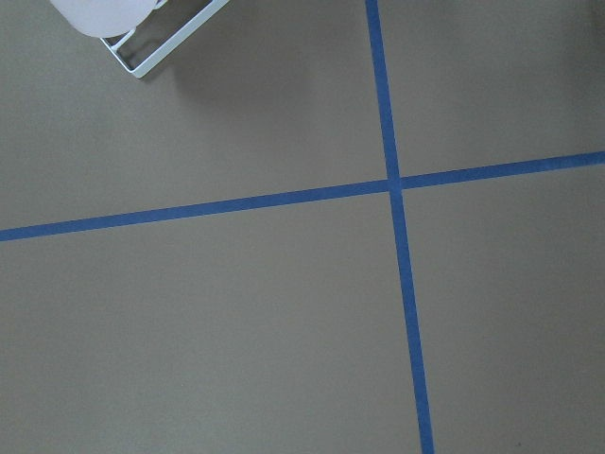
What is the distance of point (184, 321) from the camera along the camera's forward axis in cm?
37.9

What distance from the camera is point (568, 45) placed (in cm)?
34.9

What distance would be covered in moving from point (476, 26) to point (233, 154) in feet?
0.740

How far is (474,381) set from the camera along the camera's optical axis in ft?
1.169

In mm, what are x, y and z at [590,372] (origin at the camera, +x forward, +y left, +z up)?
(348, -229, -114)

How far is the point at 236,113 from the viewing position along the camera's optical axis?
0.374m

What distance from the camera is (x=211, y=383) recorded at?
0.377 meters

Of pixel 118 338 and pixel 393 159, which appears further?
pixel 118 338

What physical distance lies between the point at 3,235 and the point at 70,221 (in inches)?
2.59

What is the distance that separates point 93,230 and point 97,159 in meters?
0.063

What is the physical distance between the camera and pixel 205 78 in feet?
1.236

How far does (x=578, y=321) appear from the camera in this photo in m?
0.349

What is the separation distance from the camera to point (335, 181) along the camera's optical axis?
366 millimetres

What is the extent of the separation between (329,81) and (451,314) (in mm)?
217

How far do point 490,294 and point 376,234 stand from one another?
10.3 cm

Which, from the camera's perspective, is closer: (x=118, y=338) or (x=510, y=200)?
(x=510, y=200)

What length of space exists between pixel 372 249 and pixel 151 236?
191 mm

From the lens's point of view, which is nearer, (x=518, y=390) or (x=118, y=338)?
(x=518, y=390)

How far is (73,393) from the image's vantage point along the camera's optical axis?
0.389 metres

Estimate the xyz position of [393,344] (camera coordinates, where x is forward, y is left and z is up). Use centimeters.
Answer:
(36.2, -7.5, -9.6)

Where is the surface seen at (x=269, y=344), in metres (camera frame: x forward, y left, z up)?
(0.372, 0.028, -0.098)
